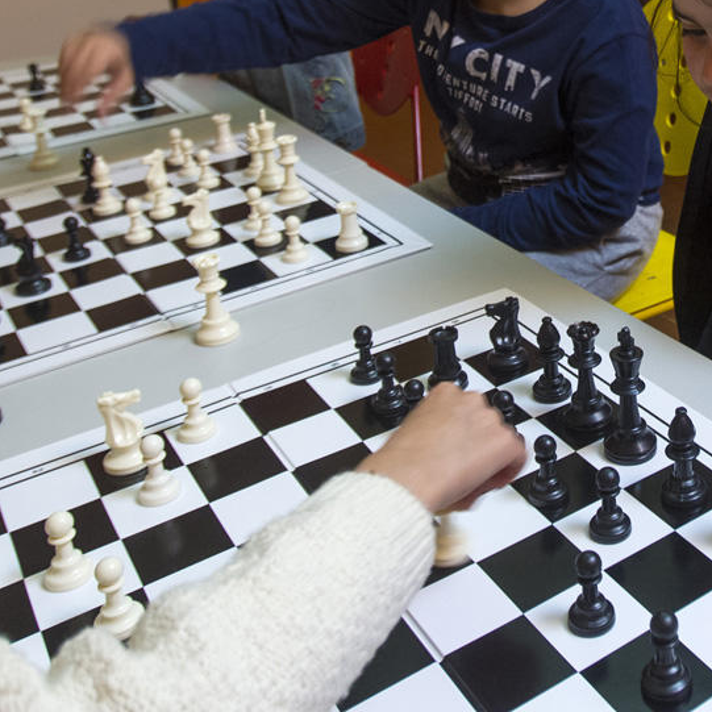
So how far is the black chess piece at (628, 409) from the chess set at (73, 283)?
It comes to 1.8 feet.
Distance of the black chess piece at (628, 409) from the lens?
Close to 3.2 feet.
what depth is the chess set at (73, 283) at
That's 4.3 feet.
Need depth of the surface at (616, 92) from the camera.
Depth: 4.9 feet.
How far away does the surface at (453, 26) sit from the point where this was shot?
Looks like 5.3 feet.
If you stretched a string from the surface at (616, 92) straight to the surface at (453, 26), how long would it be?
Just about 0.7 feet.
